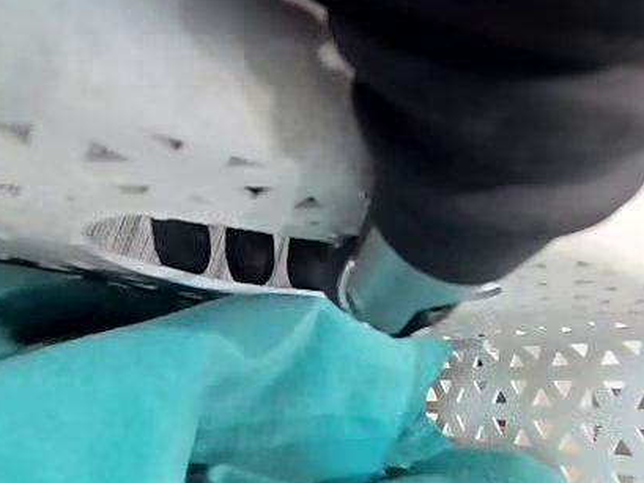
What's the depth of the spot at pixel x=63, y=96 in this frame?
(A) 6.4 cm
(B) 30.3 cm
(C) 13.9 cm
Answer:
(A)
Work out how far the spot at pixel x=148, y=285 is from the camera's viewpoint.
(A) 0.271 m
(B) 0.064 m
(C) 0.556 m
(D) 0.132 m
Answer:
(D)
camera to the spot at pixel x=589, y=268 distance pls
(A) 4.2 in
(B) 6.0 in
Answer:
(B)
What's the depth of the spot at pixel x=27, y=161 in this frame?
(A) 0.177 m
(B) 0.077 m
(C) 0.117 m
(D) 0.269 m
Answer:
(B)
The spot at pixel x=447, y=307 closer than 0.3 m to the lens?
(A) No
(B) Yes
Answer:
(B)
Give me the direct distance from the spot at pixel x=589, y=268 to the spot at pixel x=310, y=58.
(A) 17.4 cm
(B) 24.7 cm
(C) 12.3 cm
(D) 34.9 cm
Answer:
(C)
